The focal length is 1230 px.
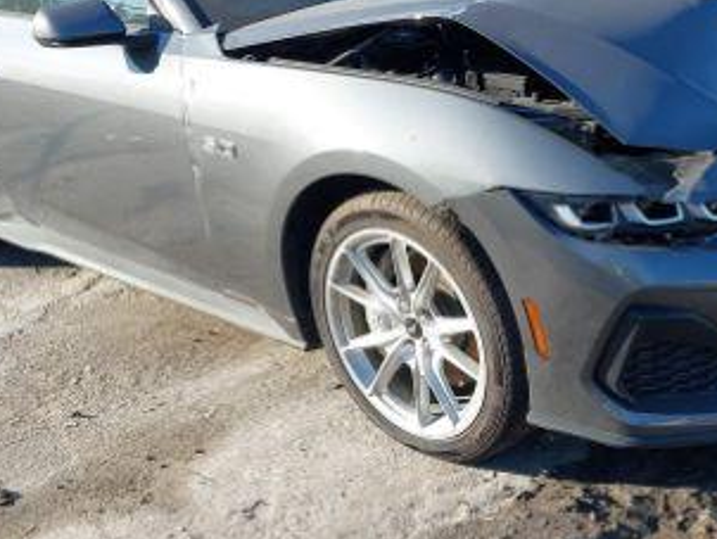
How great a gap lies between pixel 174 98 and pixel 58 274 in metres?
1.75

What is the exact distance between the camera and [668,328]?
2814 mm

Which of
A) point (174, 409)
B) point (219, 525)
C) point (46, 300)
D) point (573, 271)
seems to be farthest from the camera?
point (46, 300)

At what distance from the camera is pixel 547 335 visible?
294 cm

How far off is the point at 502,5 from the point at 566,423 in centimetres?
108

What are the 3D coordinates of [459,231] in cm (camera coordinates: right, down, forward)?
(25, -9, 305)

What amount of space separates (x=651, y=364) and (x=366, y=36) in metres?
1.28

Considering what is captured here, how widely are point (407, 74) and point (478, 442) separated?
1.08 meters

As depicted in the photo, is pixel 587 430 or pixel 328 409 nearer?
pixel 587 430

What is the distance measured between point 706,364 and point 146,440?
178cm

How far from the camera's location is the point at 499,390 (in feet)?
10.3

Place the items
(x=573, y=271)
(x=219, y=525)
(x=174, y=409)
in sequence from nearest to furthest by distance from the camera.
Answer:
(x=573, y=271) → (x=219, y=525) → (x=174, y=409)

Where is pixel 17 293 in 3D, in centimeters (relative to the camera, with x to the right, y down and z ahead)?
(-139, 9, 513)

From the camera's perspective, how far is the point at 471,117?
301 cm

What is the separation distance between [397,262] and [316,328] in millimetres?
468

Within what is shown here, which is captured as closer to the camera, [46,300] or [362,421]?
[362,421]

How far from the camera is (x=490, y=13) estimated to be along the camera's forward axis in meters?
3.12

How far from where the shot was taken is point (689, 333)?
2809mm

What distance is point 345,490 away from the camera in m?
3.41

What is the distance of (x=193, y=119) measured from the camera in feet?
12.2

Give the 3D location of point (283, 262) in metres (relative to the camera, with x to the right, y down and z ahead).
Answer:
(-0.22, -0.02, 3.61)

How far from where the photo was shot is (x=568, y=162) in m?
2.85

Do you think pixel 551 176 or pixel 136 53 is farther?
pixel 136 53
